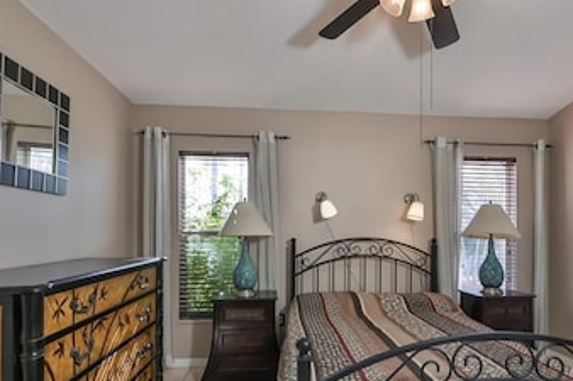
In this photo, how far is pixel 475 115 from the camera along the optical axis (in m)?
3.99

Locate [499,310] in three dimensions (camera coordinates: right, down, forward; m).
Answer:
(1.81, 1.03, 3.28)

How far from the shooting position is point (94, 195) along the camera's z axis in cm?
324

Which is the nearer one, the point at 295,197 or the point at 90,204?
the point at 90,204

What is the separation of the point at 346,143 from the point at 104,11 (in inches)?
86.6

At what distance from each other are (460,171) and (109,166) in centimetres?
311

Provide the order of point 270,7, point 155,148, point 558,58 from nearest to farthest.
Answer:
point 270,7, point 558,58, point 155,148

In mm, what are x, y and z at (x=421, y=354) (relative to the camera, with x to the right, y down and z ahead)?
(694, 843, 1987)

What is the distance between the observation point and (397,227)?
3865 mm

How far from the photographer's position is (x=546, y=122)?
4095mm

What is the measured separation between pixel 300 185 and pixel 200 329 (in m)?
1.64

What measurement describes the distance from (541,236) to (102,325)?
3805 millimetres

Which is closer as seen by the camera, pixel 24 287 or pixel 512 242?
pixel 24 287

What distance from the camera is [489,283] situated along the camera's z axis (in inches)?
137

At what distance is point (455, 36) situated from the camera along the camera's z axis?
221 centimetres

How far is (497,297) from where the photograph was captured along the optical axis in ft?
10.8

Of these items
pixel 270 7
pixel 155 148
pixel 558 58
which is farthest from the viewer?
pixel 155 148

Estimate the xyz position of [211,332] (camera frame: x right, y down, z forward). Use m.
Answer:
(-0.69, 1.36, 3.84)

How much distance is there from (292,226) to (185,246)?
1012mm

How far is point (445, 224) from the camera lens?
12.2 ft

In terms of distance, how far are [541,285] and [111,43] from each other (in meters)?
4.16

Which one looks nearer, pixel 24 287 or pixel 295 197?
pixel 24 287

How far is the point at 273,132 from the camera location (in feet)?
12.8
